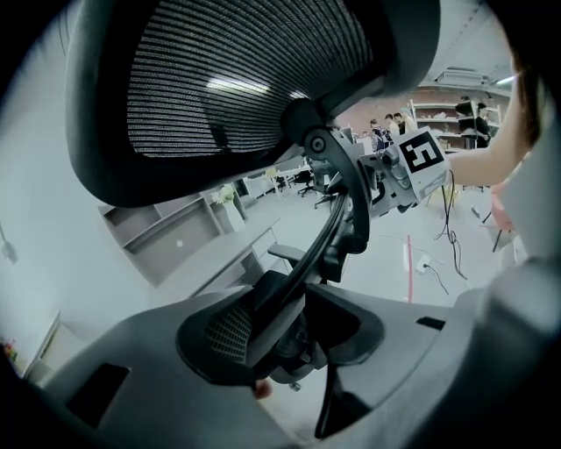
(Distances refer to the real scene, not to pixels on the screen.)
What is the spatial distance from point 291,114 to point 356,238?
0.138 meters

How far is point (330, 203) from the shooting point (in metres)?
2.394

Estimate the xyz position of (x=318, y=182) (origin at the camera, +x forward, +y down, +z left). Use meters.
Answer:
(2.167, -0.674, -0.641)

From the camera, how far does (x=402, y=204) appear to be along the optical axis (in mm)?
163

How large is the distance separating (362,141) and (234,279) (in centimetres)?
271.6

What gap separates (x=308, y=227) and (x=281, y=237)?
1.438ft

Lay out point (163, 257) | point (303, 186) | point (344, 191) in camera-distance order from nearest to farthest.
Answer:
point (344, 191) → point (163, 257) → point (303, 186)

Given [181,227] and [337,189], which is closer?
[337,189]

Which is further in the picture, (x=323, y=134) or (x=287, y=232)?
(x=287, y=232)

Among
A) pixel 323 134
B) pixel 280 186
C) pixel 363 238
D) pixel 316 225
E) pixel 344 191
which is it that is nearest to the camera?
pixel 323 134

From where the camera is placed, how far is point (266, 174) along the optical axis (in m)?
3.489

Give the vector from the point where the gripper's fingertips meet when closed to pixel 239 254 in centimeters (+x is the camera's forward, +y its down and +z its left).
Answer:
(63.8, 13.9, 25.1)

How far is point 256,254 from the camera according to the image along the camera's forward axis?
886 mm

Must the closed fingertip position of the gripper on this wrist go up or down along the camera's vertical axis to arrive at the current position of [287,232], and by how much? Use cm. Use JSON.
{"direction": "down", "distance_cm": 11.5}

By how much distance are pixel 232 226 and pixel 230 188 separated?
0.285 metres

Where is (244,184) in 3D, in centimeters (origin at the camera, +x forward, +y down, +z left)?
(438.8, -130.1, 127.5)

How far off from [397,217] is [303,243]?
140.1cm

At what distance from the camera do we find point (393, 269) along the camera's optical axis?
0.979 m

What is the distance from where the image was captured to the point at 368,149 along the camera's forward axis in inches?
73.43

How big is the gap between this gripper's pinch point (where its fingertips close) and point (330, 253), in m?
0.056

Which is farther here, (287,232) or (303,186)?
(303,186)

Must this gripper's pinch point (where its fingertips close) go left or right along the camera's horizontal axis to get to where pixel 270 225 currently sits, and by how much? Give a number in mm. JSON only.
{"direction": "left", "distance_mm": 83}

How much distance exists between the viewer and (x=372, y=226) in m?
1.561

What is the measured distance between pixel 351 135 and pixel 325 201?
130.5 cm

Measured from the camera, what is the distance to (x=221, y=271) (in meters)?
0.658

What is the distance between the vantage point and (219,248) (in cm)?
84.3

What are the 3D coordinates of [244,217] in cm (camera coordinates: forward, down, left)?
(115.5, -3.8, 32.9)
